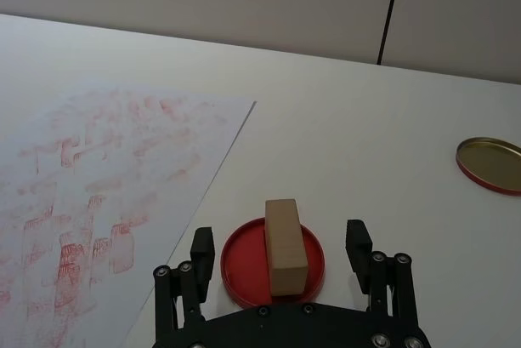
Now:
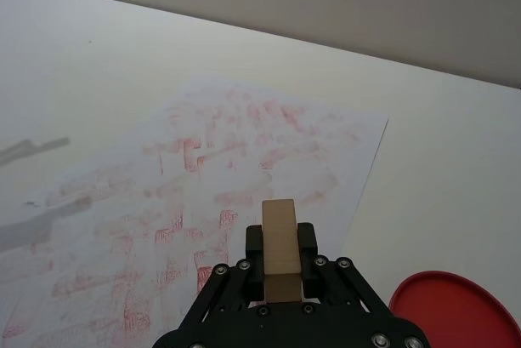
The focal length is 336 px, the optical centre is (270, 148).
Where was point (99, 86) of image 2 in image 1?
out of view
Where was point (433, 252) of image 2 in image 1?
hidden
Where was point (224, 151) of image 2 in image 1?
[101, 146]
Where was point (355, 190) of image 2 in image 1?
[215, 163]
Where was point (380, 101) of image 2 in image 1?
[251, 86]
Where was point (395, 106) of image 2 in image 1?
[264, 89]
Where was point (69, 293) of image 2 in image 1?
out of view
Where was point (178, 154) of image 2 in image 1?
[55, 153]
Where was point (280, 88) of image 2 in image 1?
[161, 85]
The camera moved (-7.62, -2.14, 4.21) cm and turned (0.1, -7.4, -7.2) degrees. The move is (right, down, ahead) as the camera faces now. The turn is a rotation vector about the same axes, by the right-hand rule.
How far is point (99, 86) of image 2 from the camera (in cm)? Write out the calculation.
Match in image 1: out of view, so can't triangulate
Estimated depth: about 36.0 cm
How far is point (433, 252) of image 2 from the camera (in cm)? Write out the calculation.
Match in image 1: hidden, so can't triangulate
Estimated depth: about 21.7 cm
